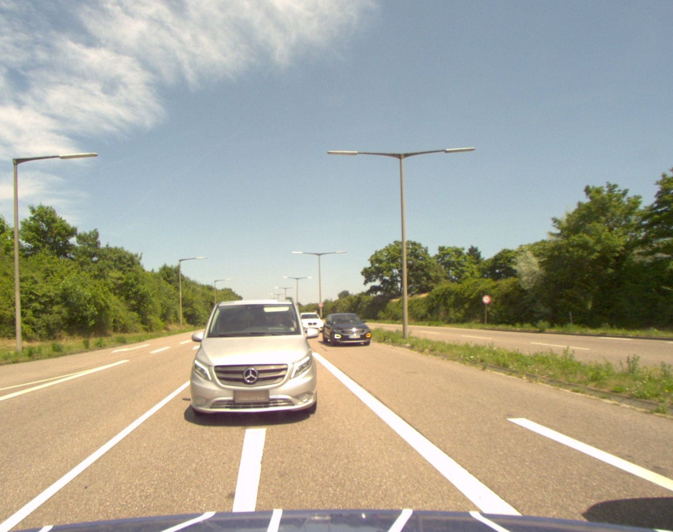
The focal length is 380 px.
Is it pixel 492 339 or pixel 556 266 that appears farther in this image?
pixel 556 266

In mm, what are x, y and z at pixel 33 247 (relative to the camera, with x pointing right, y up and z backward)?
(-24190, 1593, -27665)

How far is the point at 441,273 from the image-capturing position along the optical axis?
76863 millimetres

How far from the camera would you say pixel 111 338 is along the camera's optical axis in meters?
25.5

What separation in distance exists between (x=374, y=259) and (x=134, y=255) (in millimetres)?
37879

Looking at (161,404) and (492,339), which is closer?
(161,404)

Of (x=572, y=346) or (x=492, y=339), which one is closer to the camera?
(x=572, y=346)

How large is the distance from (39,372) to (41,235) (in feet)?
70.1

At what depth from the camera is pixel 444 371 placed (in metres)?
10.6

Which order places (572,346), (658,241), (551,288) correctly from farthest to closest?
1. (551,288)
2. (658,241)
3. (572,346)

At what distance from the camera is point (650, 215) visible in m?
24.8

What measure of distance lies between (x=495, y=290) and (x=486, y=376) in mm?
27773

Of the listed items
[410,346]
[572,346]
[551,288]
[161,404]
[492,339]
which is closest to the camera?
[161,404]

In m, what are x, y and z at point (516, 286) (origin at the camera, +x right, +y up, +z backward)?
(13.45, -1.82, -32.23)

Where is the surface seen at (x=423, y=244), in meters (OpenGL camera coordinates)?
(13.79, 3.13, -68.61)

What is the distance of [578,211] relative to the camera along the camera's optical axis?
2668cm

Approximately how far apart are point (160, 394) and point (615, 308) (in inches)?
1043

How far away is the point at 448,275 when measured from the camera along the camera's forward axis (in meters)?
80.3

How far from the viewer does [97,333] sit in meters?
25.8

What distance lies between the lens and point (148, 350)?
18229mm

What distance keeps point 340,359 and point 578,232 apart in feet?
65.1

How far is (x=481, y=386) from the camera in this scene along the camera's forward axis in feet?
28.2

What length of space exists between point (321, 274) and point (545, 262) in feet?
82.0
